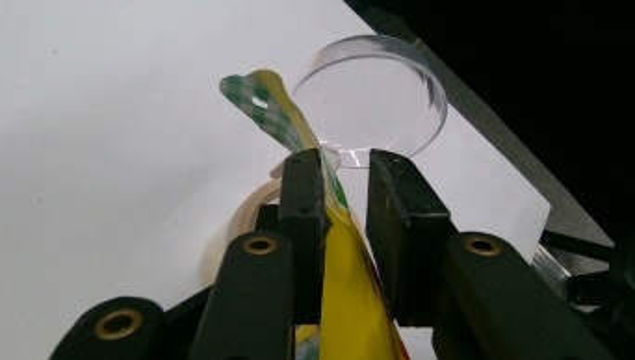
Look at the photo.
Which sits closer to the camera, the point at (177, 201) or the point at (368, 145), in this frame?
The point at (368, 145)
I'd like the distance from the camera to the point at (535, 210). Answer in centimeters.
~46 centimeters
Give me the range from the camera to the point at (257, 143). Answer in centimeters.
~34 centimeters
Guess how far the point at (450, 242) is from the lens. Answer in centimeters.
~8 centimeters
